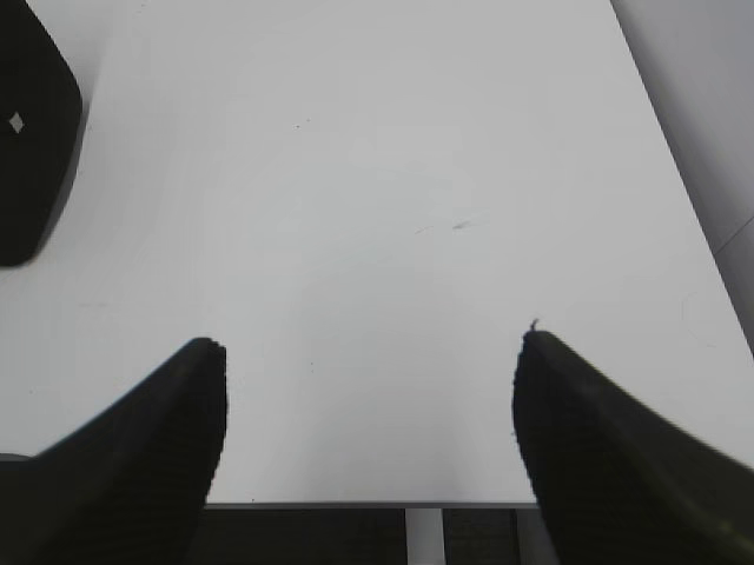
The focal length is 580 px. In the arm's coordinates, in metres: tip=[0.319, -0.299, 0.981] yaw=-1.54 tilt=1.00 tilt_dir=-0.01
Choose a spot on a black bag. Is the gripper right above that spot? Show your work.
Black bag: at (40, 97)
Going straight down, the gripper lands at: (342, 534)
Gap right in the image ≈ -0.203 m
Gap up in the image ≈ 0.259 m
Image right, in the arm's axes = (cos(yaw), sin(yaw)) = (cos(-1.54), sin(-1.54)) = (0.031, -1.000)
Image up, in the arm's axes = (-sin(yaw), cos(yaw)) = (1.000, 0.031)
Move = gap right × image right + gap up × image up = -0.203 × (0.031, -1.000) + 0.259 × (1.000, 0.031) = (0.253, 0.211) m
Goal = tip + move = (0.319, -0.299) + (0.253, 0.211) = (0.572, -0.088) m
Distance to move = √(0.253² + 0.211²) = 0.329 m
Lined up (within 0.02 m)? 0.329 ≥ 0.02, so no
